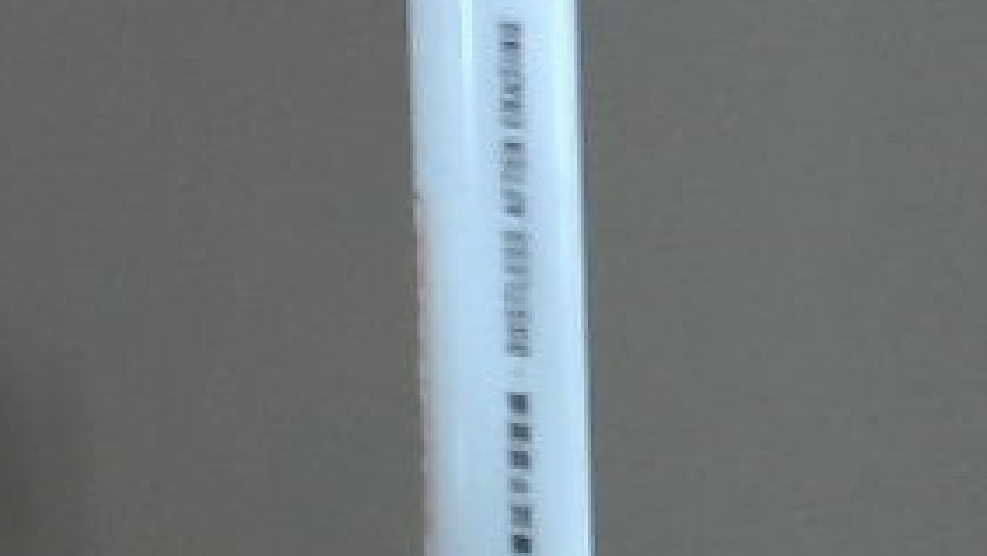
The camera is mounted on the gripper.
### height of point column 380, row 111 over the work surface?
0mm

